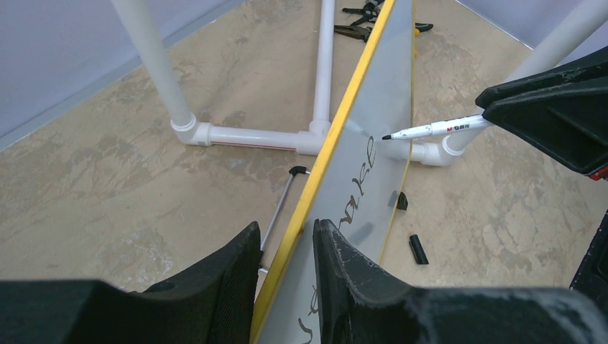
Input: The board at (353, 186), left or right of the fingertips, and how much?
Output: 3.9 centimetres right
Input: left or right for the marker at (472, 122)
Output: right
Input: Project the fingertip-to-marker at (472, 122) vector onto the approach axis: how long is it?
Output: 8.9 centimetres
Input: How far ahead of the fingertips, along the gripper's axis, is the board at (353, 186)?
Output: 5.2 centimetres
